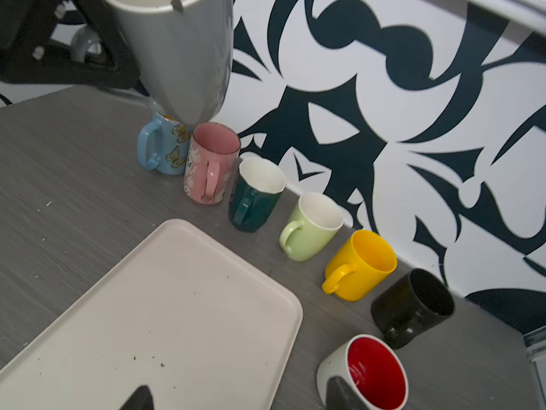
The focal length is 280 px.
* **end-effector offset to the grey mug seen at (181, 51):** Left 1.3 inches, up 3.9 inches, forward 5.5 inches
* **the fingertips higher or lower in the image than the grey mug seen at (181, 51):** Lower
